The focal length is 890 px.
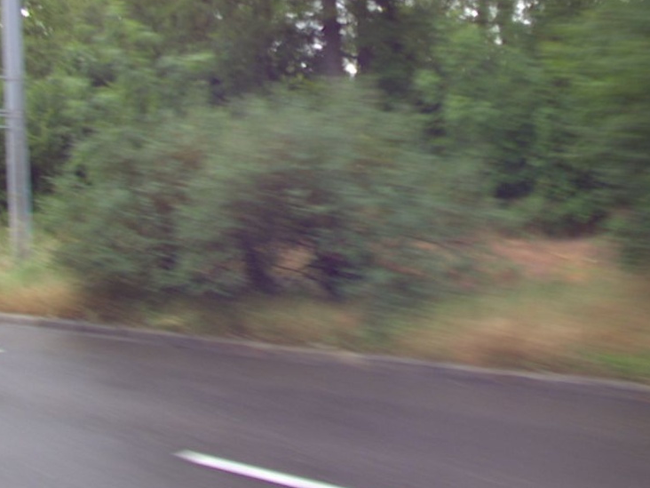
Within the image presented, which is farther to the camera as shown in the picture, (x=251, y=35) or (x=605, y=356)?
(x=251, y=35)

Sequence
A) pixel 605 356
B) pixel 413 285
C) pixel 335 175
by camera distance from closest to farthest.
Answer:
pixel 605 356 < pixel 413 285 < pixel 335 175

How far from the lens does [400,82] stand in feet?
73.2

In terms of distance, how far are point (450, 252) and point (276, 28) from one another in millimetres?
14380

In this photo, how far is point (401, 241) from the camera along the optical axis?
29.8ft

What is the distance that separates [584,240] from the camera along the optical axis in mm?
15108

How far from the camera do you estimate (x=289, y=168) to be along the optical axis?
902 centimetres

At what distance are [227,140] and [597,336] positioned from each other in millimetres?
5216

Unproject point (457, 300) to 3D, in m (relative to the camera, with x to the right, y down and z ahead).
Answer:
(1.39, 0.58, 9.52)

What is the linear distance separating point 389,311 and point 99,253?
377 centimetres

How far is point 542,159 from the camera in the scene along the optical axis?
15.2m

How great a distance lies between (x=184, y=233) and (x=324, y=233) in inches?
114

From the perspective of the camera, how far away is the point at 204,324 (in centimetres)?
984

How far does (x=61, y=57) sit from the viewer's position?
83.9 ft

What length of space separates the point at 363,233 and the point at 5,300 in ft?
17.2

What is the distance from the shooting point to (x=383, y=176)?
929cm

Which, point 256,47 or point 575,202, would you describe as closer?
point 575,202

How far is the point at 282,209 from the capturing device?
9.94 m

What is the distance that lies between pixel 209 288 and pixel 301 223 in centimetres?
120

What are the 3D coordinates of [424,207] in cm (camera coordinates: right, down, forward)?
(99, -36, 911)

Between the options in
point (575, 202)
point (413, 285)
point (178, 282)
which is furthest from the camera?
point (575, 202)

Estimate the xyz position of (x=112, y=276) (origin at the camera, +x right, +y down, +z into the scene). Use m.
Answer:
(-2.54, 0.37, 10.40)
